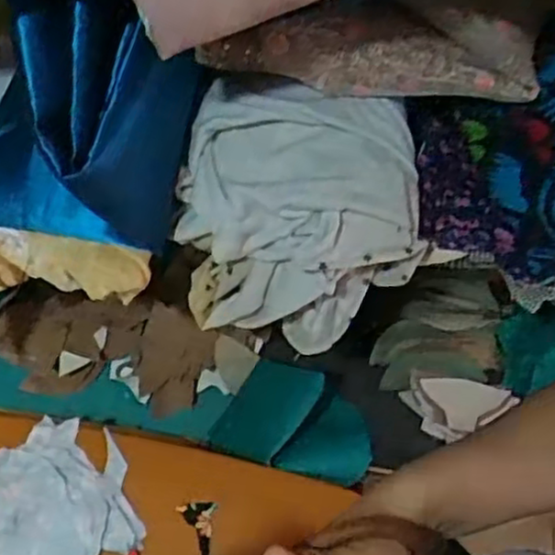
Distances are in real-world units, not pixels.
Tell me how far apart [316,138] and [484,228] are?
0.468ft

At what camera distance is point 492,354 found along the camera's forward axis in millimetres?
765

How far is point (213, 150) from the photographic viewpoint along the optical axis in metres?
0.56

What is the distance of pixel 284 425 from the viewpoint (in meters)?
0.76

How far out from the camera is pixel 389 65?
526mm

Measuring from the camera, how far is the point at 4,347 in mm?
809

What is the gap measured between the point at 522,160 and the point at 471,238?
0.07 meters

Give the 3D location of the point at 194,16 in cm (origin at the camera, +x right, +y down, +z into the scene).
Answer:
(-4.8, -15.2, 41.6)

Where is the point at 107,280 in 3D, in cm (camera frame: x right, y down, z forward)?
(-13.7, 0.2, 57.4)

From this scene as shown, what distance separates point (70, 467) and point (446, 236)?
38.5 centimetres

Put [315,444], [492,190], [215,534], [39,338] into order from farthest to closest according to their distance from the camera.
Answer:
[39,338]
[315,444]
[215,534]
[492,190]

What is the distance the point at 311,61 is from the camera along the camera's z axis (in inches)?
20.72

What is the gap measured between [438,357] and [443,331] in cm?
2.9

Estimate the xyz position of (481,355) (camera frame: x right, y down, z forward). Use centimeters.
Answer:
(21.3, 8.2, 76.7)

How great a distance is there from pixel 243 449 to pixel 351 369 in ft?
0.48

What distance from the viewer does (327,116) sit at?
1.784ft

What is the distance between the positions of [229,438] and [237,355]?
0.09 meters

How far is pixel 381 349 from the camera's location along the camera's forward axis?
76.8 centimetres

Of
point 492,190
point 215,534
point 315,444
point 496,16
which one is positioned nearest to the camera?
point 496,16

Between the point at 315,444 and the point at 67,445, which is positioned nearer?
the point at 67,445

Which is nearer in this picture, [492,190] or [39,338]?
[492,190]

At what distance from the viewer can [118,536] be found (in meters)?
0.61
